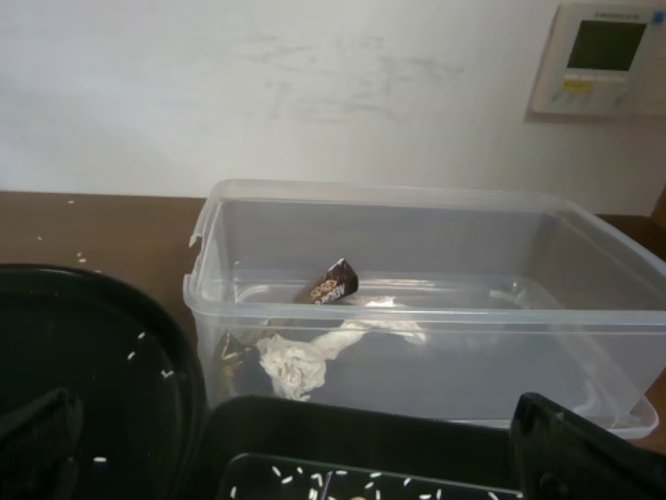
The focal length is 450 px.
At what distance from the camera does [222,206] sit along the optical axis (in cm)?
37.7

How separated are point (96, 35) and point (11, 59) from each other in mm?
108

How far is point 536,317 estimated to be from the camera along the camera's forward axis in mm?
260

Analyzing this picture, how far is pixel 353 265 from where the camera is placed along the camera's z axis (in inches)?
17.71

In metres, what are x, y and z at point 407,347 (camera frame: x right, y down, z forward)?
(0.042, 0.057, 0.266)

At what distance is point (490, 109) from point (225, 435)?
0.515 m

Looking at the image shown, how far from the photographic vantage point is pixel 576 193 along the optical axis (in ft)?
2.217

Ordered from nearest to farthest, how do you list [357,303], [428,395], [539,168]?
[428,395]
[357,303]
[539,168]

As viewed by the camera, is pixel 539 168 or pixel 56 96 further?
pixel 539 168

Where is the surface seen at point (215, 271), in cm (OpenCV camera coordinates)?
(-9.0, 1.6, 33.7)

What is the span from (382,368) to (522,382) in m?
0.093

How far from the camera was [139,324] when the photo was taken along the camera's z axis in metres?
0.359

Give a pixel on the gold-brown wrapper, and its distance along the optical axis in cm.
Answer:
[335, 282], 39.6 cm

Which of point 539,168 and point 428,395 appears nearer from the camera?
point 428,395

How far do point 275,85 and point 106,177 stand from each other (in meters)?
0.260

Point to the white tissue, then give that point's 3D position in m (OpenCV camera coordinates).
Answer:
[299,364], at (-0.021, 0.068, 0.268)

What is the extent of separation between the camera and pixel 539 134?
2.034ft

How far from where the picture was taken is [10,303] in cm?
36.9

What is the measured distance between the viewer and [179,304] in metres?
0.405
